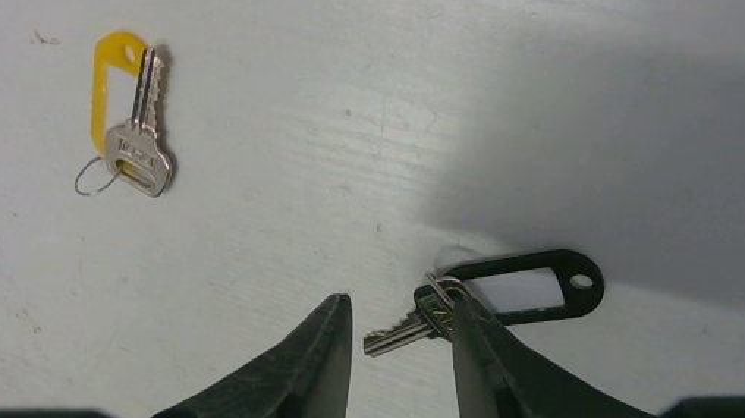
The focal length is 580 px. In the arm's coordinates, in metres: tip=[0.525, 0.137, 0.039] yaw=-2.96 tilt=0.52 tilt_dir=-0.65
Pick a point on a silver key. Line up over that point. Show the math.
Silver key: at (137, 157)
Where the gripper would land: (437, 249)
Error right in the picture ≈ -0.107 m
Error up in the picture ≈ 0.016 m
Picture right, in the arm's axes = (cos(yaw), sin(yaw)) = (cos(-2.96), sin(-2.96)) = (-0.984, -0.181)
Picture up, in the arm's axes = (-sin(yaw), cos(yaw)) = (0.181, -0.984)
Move = error right × picture right + error up × picture up = -0.107 × (-0.984, -0.181) + 0.016 × (0.181, -0.984) = (0.108, 0.004) m
New position = tip + move = (0.525, 0.137) + (0.108, 0.004) = (0.633, 0.141) m
Length of the move = √(0.108² + 0.004²) = 0.108 m
Lined up already (within 0.02 m)? 0.108 ≥ 0.02, so no
